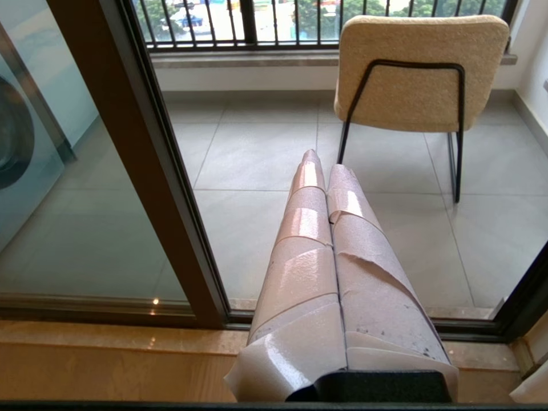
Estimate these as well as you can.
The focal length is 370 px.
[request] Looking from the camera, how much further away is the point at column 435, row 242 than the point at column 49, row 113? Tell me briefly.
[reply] Something like 2.6 feet.
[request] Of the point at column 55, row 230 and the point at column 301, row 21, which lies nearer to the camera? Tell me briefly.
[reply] The point at column 55, row 230, it seems.
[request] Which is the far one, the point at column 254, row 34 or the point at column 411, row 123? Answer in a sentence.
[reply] The point at column 254, row 34 lies farther out.
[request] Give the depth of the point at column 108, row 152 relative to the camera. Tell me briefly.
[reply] Depth: 2.6 feet.
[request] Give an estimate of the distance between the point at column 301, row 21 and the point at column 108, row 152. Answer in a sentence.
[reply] It comes to 5.9 feet.
